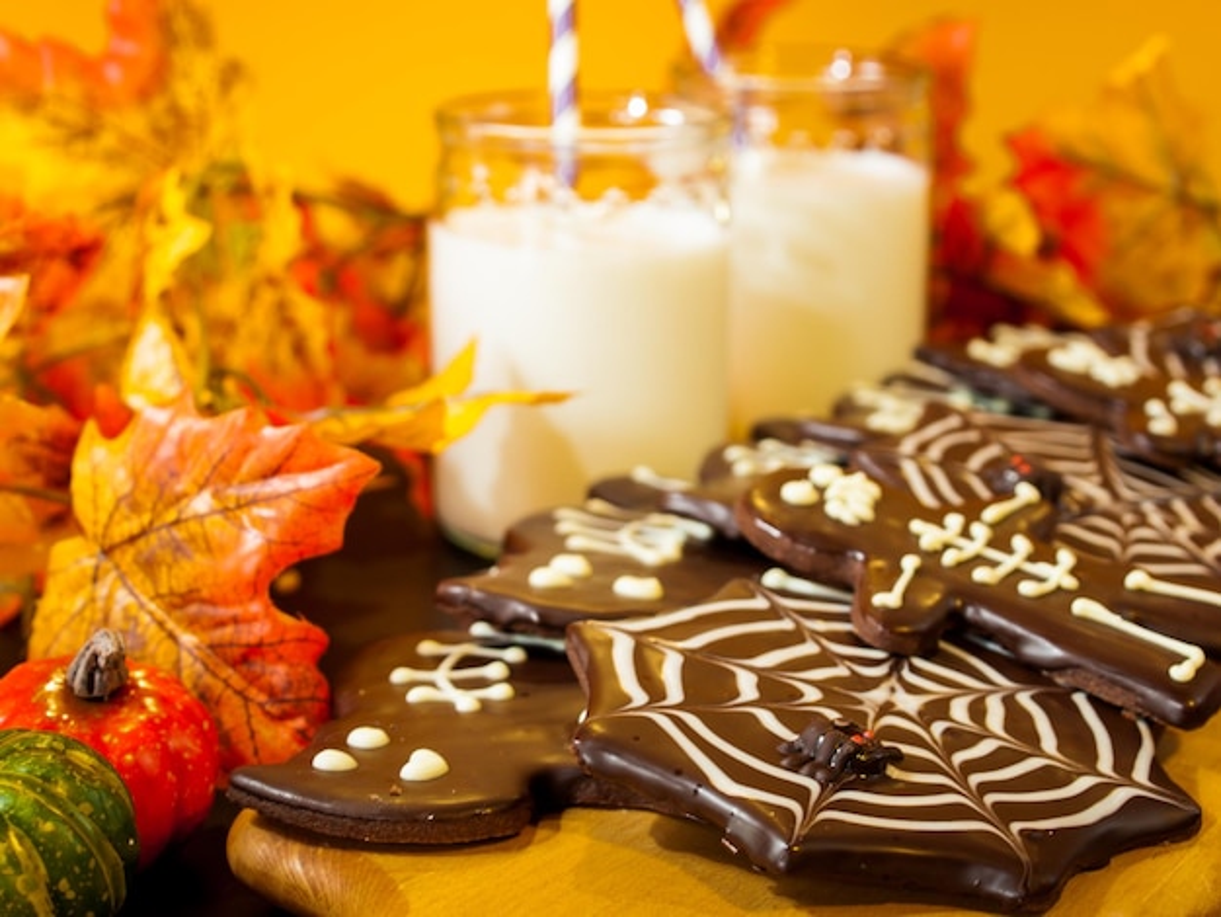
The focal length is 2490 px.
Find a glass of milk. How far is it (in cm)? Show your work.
Pixel: (578, 295)
Edges: (496, 553), (605, 96)
Size in pixels = √((605 − 496)² + (553 − 96)²) = 470 px
Real size ≈ 10.7 cm
Distance = focal length × real size ÷ size in pixels = 2490 × 10.7 ÷ 470 = 56.7 cm
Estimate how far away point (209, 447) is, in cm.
47.2
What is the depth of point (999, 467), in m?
0.543
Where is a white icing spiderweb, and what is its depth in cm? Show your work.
Pixel: (917, 705)
Edges: (590, 681), (1192, 810)
Size in pixels = √((1192 − 590)² + (810 − 681)²) = 616 px
Real size ≈ 10.8 cm
Distance = focal length × real size ÷ size in pixels = 2490 × 10.8 ÷ 616 = 43.7 cm
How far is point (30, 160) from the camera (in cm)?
55.2
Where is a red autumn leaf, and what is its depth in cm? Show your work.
Pixel: (205, 562)
Edges: (158, 410), (268, 757)
Size in pixels = √((268 − 158)² + (757 − 410)²) = 364 px
Real size ≈ 6.9 cm
Distance = focal length × real size ÷ size in pixels = 2490 × 6.9 ÷ 364 = 47.2 cm
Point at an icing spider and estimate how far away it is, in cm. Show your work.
Pixel: (835, 752)
Edges: (779, 748), (902, 756)
Size in pixels = √((902 − 779)² + (756 − 748)²) = 123 px
Real size ≈ 2.1 cm
Distance = focal length × real size ÷ size in pixels = 2490 × 2.1 ÷ 123 = 42.5 cm
